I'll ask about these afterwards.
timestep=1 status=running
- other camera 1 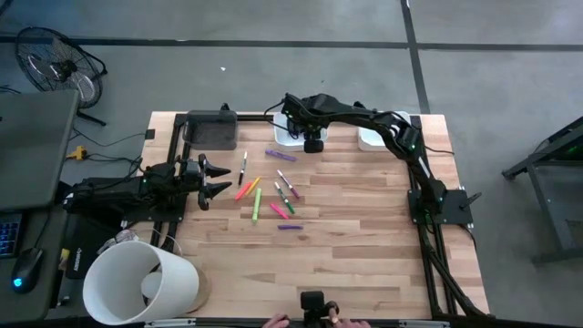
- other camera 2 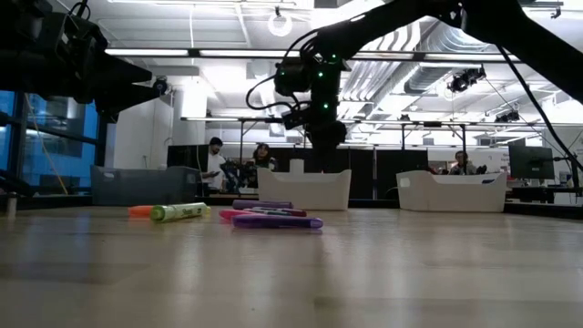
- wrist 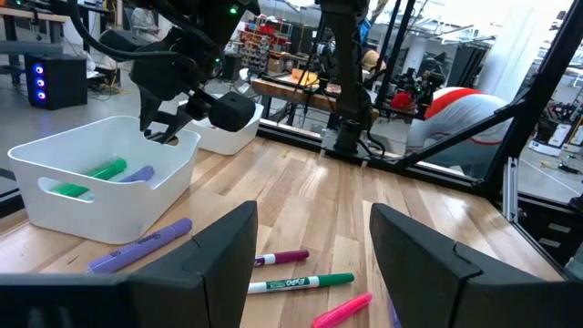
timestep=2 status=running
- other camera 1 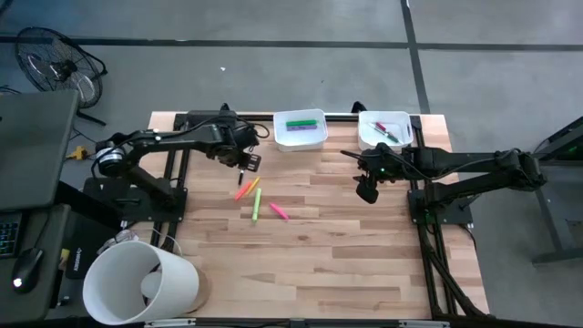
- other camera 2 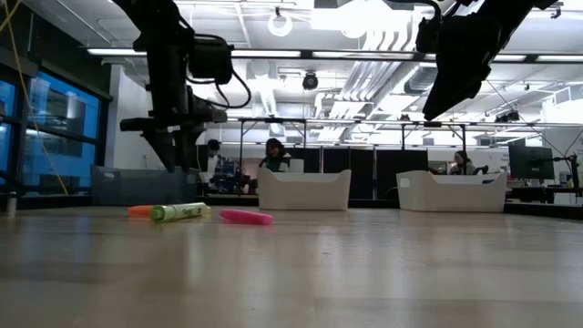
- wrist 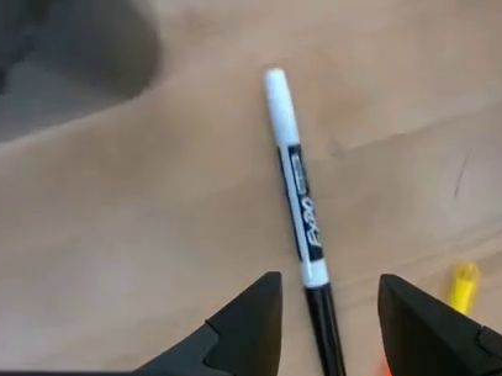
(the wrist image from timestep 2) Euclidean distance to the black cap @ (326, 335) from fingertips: 7.2 cm
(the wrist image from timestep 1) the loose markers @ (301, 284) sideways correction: Left: 0.3 cm
